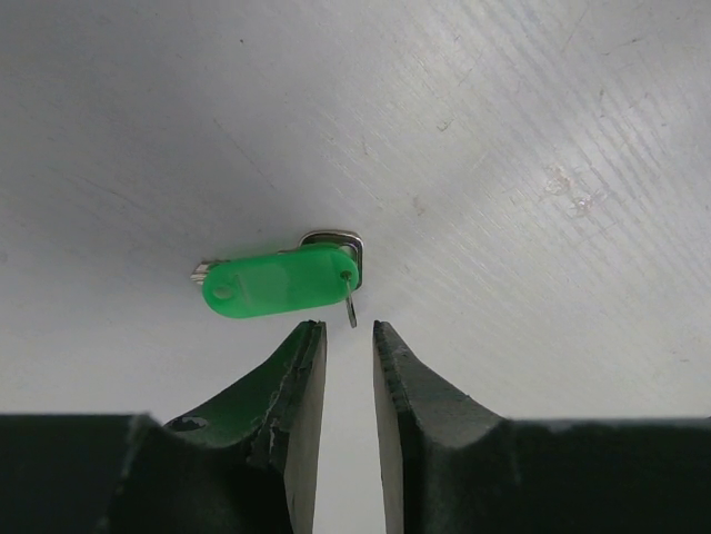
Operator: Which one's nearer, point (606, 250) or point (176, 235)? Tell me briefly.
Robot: Point (176, 235), I think.
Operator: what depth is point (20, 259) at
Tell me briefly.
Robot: Depth: 14 cm.
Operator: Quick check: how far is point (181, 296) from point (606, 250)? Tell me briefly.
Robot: Close to 14 cm.
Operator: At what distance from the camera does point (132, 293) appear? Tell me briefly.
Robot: Around 15 cm.
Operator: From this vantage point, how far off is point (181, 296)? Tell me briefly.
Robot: The camera is 15 cm from point (181, 296).
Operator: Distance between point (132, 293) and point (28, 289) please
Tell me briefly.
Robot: Close to 3 cm.
